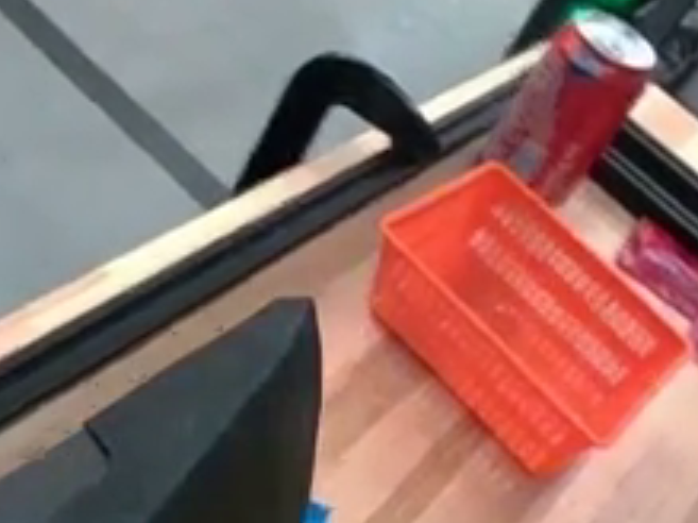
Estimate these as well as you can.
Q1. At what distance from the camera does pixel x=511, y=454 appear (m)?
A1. ~0.521 m.

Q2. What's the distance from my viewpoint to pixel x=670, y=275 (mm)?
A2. ~669 mm.

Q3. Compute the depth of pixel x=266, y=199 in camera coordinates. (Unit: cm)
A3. ~56.2 cm.

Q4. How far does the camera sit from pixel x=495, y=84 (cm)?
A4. ~71.8 cm.

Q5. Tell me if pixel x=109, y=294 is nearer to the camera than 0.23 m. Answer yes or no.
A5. No.

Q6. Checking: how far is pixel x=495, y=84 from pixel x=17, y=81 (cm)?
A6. ~132.2 cm.

